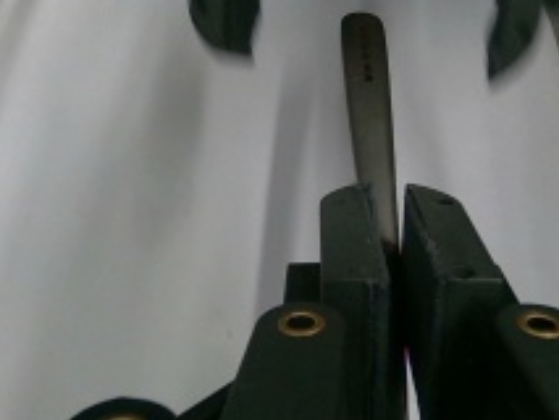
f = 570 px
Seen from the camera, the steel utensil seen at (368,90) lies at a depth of 14.4 centimeters.
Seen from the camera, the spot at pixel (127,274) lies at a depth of 19.6 centimeters.
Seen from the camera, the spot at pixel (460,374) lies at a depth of 7.6 centimeters.
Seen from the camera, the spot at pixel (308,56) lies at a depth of 24.0 centimeters.
